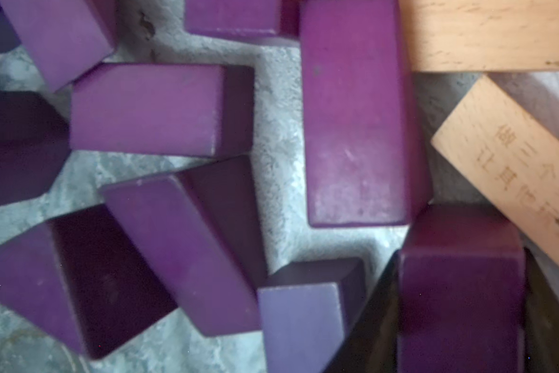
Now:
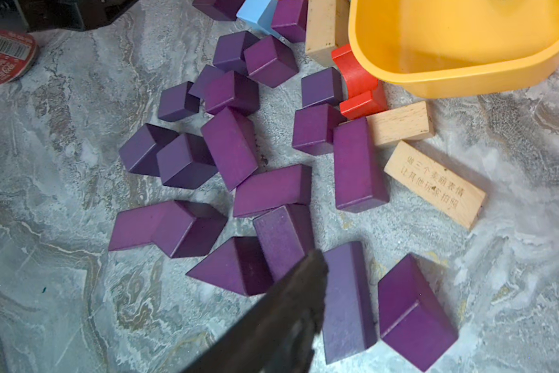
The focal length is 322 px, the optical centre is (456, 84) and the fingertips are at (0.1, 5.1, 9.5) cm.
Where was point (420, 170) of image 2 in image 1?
[531, 169]
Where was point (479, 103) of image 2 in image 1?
out of view
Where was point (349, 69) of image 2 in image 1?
out of view
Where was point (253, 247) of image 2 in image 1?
[111, 233]
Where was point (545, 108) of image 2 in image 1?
out of view
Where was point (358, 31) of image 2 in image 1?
out of view
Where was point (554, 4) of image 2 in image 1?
out of view
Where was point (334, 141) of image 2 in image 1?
[302, 37]
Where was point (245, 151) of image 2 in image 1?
[76, 2]
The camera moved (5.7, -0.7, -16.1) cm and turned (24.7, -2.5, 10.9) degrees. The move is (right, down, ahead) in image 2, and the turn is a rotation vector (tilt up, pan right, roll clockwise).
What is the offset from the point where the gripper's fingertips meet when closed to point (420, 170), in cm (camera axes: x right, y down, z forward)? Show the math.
Same point in image 1: (531, 169)
Lens distortion: small
Corrected for the turn = (531, 169) rotated by (-24.7, 2.5, -10.9) degrees = (600, 327)
Disparity in x = 600 - 420 = 180 px
Pixels from centre = 600 - 456 = 144 px
Depth = (focal length * move right - pixels from centre * move ahead) / disparity = (322 * 5.7 - 144 * (-16.1)) / 180 = (1835.4 - (-2318.4)) / 180 = 4153.8 / 180 = 23.1 cm
Right of the camera ~ -2.5 cm
Down from the camera ~ 5.8 cm
From the fingertips = (right, down, depth) - fingertips = (-2.5, 5.8, 23.1) - (0.1, 5.1, 9.5) = (-2.6, 0.7, 13.6) cm
Would closing now pinch that exact spot? no
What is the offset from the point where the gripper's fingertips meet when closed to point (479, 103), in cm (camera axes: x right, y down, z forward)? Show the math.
Same point in image 1: out of view, so can't triangulate
Depth ~ 25.7 cm
Right of the camera = (x - centre x) * depth / focal length = (479 - 456) * 25.7 / 322 = 1.8 cm
Down from the camera = (y - centre y) * depth / focal length = (103 - 84) * 25.7 / 322 = 1.5 cm
From the fingertips = (right, down, depth) - fingertips = (1.8, 1.5, 25.7) - (0.1, 5.1, 9.5) = (1.7, -3.6, 16.2) cm
Would closing now pinch that exact spot? no
